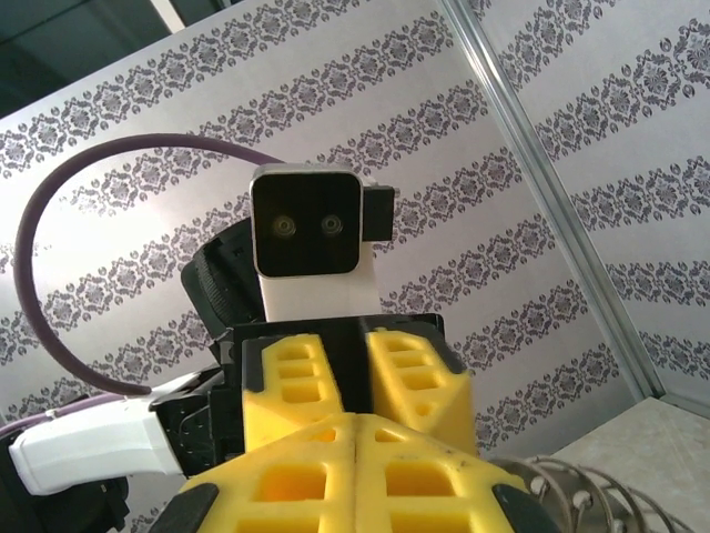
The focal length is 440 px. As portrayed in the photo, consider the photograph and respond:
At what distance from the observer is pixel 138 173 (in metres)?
0.736

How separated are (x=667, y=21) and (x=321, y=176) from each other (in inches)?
19.96

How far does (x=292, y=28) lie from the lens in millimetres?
752

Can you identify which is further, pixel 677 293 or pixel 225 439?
pixel 677 293

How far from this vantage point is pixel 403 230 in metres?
0.774

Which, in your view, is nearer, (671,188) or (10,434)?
(10,434)

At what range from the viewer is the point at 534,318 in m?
0.794

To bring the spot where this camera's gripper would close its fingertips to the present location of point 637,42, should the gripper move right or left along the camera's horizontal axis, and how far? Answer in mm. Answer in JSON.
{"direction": "right", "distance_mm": 328}

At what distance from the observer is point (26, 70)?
324.0cm

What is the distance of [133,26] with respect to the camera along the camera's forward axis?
3273 mm

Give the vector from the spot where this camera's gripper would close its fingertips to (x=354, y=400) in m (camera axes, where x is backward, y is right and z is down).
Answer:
(-0.081, -0.001, 0.016)

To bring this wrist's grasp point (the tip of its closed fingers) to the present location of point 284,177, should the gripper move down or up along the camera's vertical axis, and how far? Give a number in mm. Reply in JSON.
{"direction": "up", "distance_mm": 71}

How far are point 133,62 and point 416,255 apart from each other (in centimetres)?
58.3

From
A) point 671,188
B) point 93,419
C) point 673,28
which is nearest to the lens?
point 93,419

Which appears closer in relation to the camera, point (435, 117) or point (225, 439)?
point (225, 439)

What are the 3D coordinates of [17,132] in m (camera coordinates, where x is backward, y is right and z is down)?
(-0.717, -0.561, -0.230)

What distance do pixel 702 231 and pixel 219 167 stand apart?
0.713 metres

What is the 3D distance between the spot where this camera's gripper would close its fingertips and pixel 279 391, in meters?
0.035

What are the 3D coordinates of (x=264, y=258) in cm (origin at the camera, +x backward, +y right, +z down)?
(-17.7, -3.7, -0.5)

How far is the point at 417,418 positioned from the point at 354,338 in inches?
2.69

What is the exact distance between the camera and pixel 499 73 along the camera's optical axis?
756 mm

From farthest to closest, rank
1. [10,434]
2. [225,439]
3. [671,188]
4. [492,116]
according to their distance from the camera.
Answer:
[492,116] → [671,188] → [10,434] → [225,439]

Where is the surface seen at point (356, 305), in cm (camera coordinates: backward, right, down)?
(-19.1, 0.1, 1.5)

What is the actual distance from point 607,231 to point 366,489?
77.5 centimetres

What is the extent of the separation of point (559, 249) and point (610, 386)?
0.276m

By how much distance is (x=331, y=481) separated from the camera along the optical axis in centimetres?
6.6

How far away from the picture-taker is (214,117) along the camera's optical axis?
0.743 m
